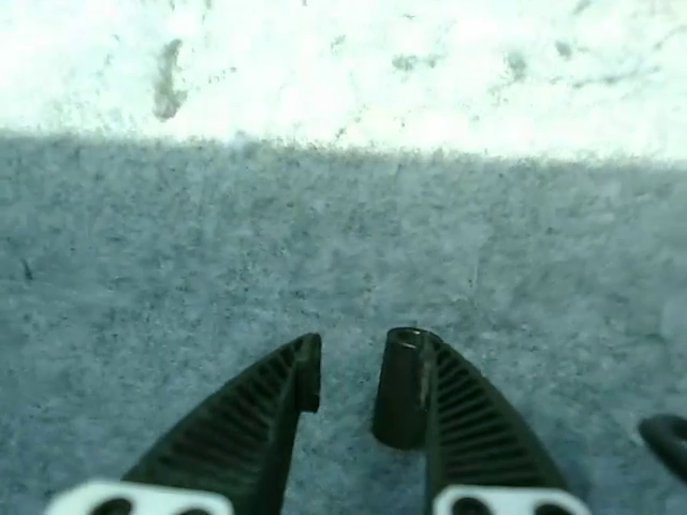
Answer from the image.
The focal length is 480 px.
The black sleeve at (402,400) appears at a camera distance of 5.9 inches.
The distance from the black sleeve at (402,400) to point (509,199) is 2.7 inches.
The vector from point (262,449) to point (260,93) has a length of 4.7 inches.
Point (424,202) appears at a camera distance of 6.0 inches.
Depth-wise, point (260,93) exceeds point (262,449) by 3.2 inches.
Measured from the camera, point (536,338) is 5.8 inches away.
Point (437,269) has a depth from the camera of 6.1 inches.
